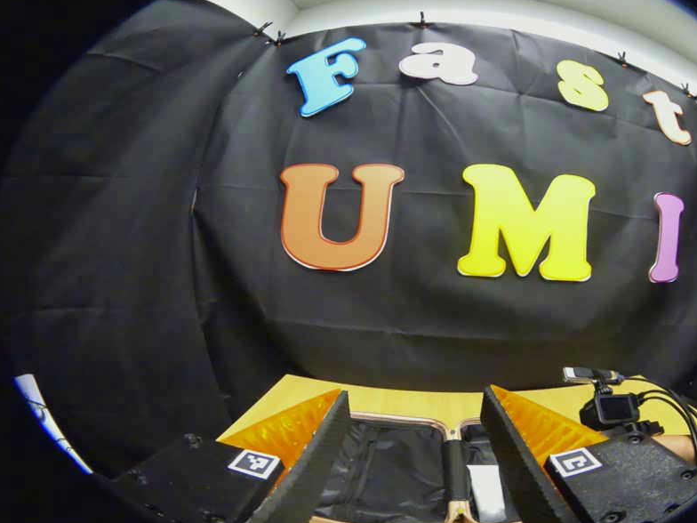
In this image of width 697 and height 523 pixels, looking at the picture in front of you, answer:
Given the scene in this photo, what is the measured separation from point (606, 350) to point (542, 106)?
2.588 feet

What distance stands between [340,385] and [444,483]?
0.42 metres

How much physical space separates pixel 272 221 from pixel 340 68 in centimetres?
54.6

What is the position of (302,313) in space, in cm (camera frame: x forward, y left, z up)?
(68.7, 11.7, -14.2)

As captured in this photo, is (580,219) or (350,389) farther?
(350,389)

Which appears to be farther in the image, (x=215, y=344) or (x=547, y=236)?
(x=215, y=344)

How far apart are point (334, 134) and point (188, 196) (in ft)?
1.47

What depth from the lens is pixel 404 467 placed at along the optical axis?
328mm

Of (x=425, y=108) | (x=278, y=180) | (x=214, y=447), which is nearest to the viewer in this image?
(x=214, y=447)

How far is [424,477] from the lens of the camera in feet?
0.98

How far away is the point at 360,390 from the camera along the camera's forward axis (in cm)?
65.1

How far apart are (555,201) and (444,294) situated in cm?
36.6

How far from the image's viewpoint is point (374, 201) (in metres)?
0.64

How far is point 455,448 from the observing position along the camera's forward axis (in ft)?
1.13

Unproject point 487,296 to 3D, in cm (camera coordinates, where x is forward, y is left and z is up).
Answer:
(56.6, -30.3, -8.8)

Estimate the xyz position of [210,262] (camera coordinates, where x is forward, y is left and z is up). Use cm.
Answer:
(73.2, 39.1, 0.0)

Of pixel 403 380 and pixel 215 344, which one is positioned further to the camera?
pixel 215 344

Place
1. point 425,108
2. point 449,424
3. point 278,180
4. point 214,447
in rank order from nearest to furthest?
point 214,447
point 449,424
point 425,108
point 278,180

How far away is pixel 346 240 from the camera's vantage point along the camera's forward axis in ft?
2.15

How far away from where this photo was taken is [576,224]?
497 millimetres

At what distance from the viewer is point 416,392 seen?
63.1cm

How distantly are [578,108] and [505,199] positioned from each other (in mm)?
437

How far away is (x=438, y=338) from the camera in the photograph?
0.60 meters
